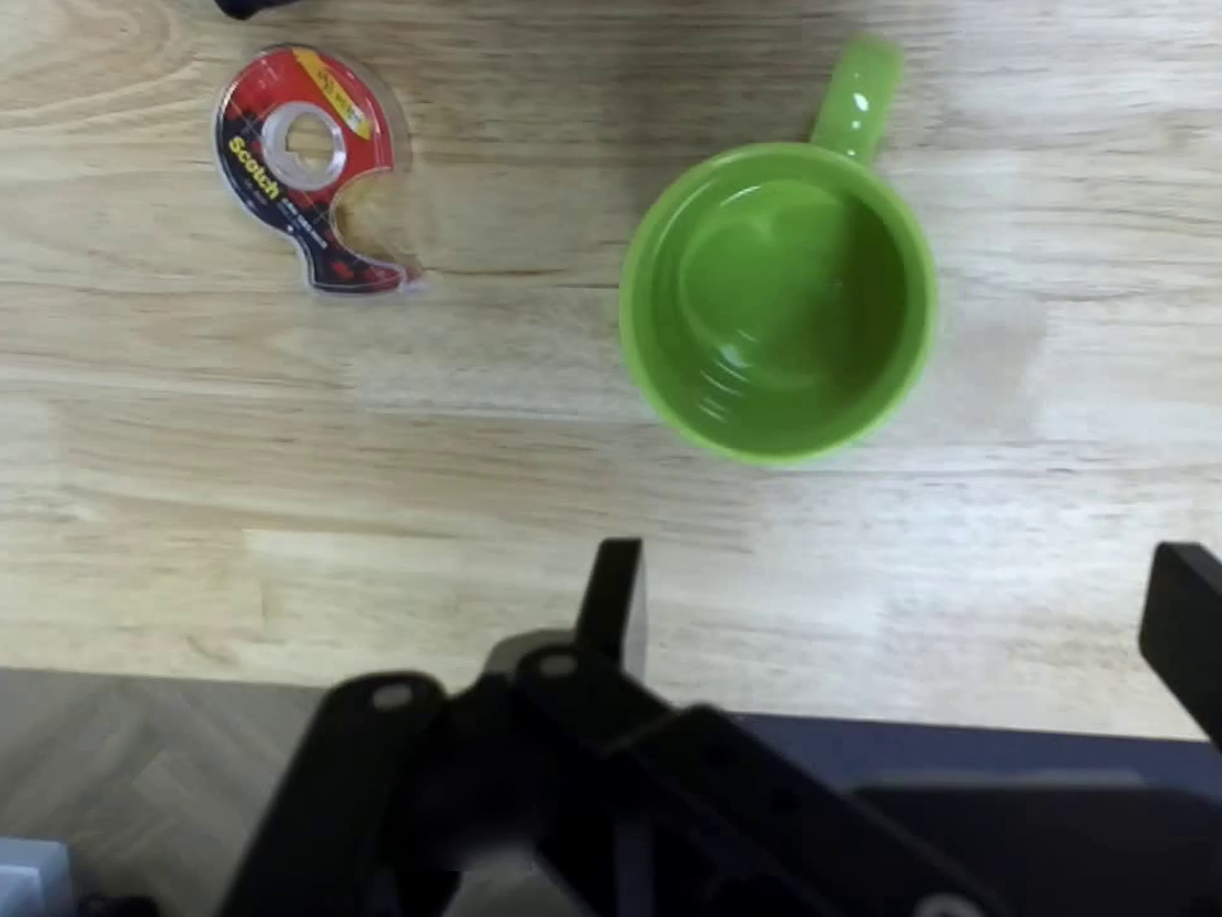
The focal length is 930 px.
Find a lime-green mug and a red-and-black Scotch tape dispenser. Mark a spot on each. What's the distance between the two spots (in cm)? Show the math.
Lime-green mug: pixel (779, 307), depth ~ 33.0 cm
Red-and-black Scotch tape dispenser: pixel (306, 210), depth ~ 33.1 cm
Difference across the image ~ 17.1 cm
Depth difference = 33.1 - 33.0 = 0.1 cm
Total distance = sqrt(difference across the image**2 + depth difference**2) = sqrt(17.1**2 + 0.1**2) = 17.1 cm
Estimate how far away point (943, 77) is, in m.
0.317
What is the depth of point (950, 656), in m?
0.372
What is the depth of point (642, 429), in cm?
35.9
